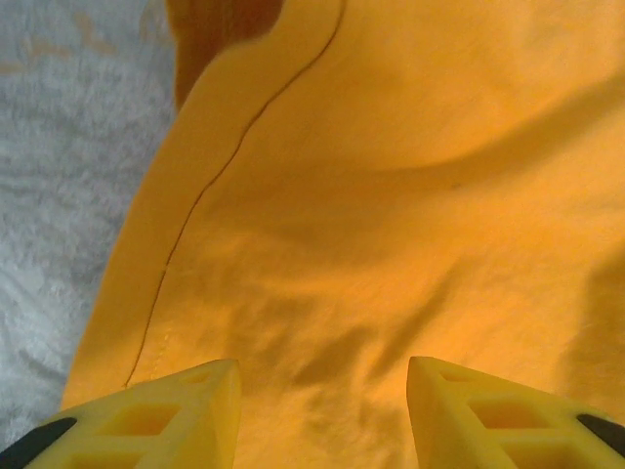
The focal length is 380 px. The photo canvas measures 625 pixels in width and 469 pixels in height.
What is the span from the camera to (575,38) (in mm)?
135

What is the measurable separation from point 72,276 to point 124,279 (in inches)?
0.54

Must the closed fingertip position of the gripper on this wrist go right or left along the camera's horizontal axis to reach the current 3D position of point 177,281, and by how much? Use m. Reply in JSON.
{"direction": "left", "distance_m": 0.042}

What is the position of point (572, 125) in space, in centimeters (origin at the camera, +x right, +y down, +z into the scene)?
(9.4, -4.0, 13.9)

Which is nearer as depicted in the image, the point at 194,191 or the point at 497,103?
the point at 194,191

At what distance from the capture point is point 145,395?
0.236 ft

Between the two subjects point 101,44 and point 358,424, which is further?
point 358,424

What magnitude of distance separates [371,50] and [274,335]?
9.3cm

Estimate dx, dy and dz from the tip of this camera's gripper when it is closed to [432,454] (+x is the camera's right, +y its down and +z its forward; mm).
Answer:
(21, 8, -18)

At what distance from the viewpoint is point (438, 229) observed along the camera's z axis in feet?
0.431

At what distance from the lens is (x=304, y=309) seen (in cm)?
12.3

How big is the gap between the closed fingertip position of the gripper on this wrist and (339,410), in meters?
0.048

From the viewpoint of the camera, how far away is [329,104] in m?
0.115

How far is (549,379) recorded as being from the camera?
15.6 centimetres

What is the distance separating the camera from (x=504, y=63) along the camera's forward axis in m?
0.127

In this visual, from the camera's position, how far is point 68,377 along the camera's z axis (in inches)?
4.19

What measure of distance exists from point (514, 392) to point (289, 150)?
0.271 feet

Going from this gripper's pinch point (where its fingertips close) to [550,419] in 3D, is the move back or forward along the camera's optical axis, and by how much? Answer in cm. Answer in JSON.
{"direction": "back", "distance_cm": 3.2}

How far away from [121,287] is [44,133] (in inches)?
1.76

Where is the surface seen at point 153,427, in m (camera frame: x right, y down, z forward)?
(-0.031, 0.036, 0.071)

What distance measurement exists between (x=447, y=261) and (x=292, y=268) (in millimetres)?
56

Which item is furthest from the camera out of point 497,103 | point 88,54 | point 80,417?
point 497,103

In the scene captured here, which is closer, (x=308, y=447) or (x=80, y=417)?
(x=80, y=417)

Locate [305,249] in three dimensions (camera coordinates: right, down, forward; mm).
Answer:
(-4, 5, 120)

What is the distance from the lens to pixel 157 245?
108 mm

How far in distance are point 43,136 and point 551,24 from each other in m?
0.162

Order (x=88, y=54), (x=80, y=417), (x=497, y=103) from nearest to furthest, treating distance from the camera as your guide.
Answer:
(x=80, y=417) → (x=88, y=54) → (x=497, y=103)
